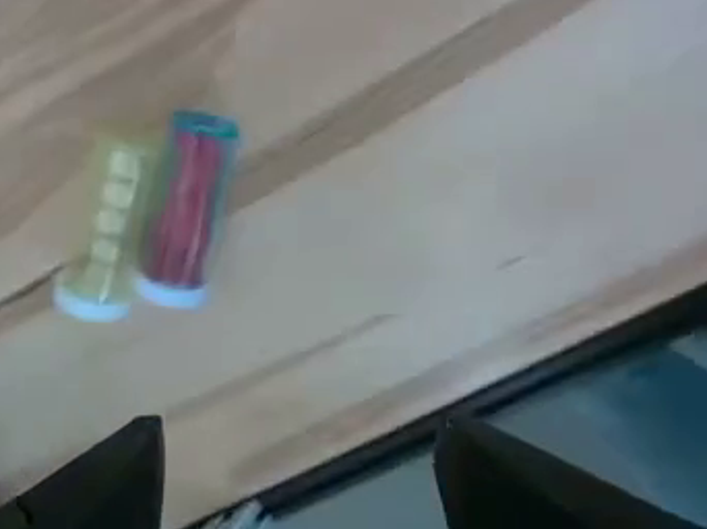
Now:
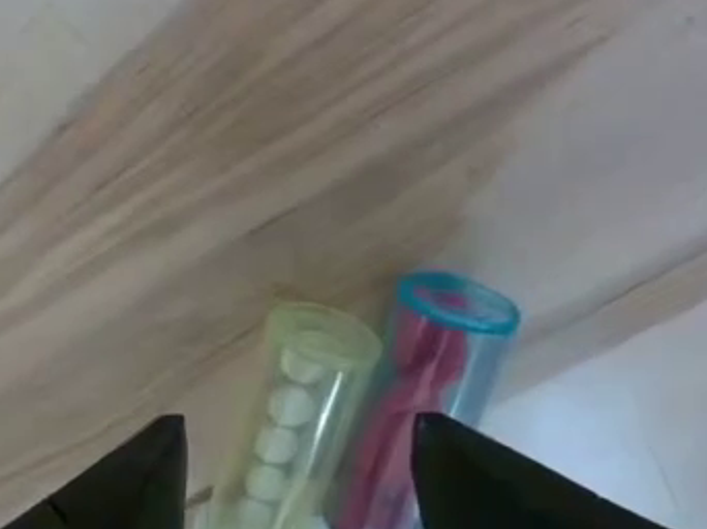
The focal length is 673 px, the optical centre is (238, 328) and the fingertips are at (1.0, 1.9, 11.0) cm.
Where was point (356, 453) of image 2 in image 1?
[157, 223]
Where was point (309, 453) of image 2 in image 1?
[128, 225]
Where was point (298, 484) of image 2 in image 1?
[123, 245]
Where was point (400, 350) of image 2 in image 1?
[179, 153]
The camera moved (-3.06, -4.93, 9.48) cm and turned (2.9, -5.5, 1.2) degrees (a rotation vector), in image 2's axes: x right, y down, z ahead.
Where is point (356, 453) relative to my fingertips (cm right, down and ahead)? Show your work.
Same point in image 1: (157, 223)
Lens distortion: small
Corrected for the turn = (157, 223) rotated by (-2.9, 5.5, -1.2) degrees = (221, 259)
Disparity in y = 259 − 453 = -194 px
Pixels from centre = 259 − 328 = -69 px
Depth = (focal length × move down − pixels from centre × move ahead) / disparity = (673 × (-4.93) − (-69) × 9.48) / (-194) = (-3317.89 − (-654.12)) / (-194) = -2663.77 / (-194) = 13.7 cm
Right of the camera = (x − centre x) × depth / focal length = (356 − 238) × 13.7 / 673 = 2.4 cm
Down from the camera = (y − centre y) × depth / focal length = (453 − 328) × 13.7 / 673 = 2.5 cm
Offset = (right, down, depth) − fingertips = (2.4, 2.5, 13.7) − (1.0, 1.9, 11.0) = (1.4, 0.6, 2.7) cm
Between the fingers? no
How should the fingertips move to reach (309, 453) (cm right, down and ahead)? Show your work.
Same point in image 1: (128, 225)
Lens distortion: small
Corrected for the turn = (128, 225) rotated by (-2.9, 5.5, -1.2) degrees = (192, 262)
Disparity in y = 262 − 453 = -191 px
Pixels from centre = 262 − 328 = -66 px
Depth = (focal length × move down − pixels from centre × move ahead) / disparity = (673 × (-4.93) − (-66) × 9.48) / (-191) = (-3317.89 − (-625.68)) / (-191) = -2692.21 / (-191) = 14.1 cm
Right of the camera = (x − centre x) × depth / focal length = (309 − 238) × 14.1 / 673 = 1.5 cm
Down from the camera = (y − centre y) × depth / focal length = (453 − 328) × 14.1 / 673 = 2.6 cm
Offset = (right, down, depth) − fingertips = (1.5, 2.6, 14.1) − (1.0, 1.9, 11.0) = (0.5, 0.7, 3.1) cm
Between the fingers? no
